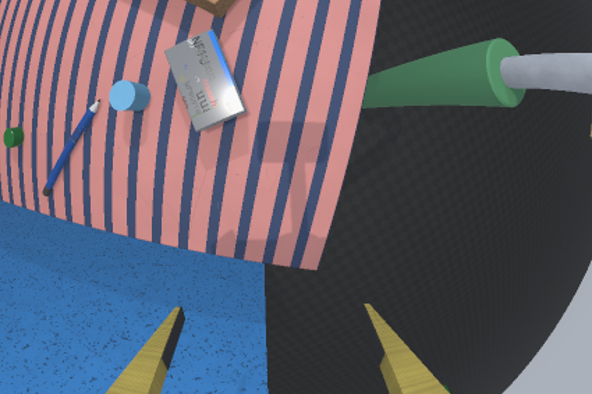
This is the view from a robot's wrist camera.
Question: how far sideways is the cylinder located at column 128, row 96 from the tool tip
(Unit: centimeters) Roughly is fine. Format: JSON Use signs: + is left.
Answer: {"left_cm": 12}

Question: how far sideways is the pen located at column 70, row 146 from the tool tip
(Unit: centimeters) Roughly is fine. Format: JSON Count left as positive.
Answer: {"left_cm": 22}

Question: how far sideways is the cylinder located at column 13, row 137 from the tool tip
(Unit: centimeters) Roughly is fine. Format: JSON Count left as positive.
Answer: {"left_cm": 31}

Question: how far sideways is the box located at column 205, row 81 from the tool tip
(Unit: centimeters) Roughly is fine. Format: JSON Positive means left.
Answer: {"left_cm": 5}

Question: how far sideways is point column 180, row 74 from the tool tip
(Unit: centimeters) Roughly is fine. Format: JSON Use signs: + is left.
Answer: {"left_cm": 7}

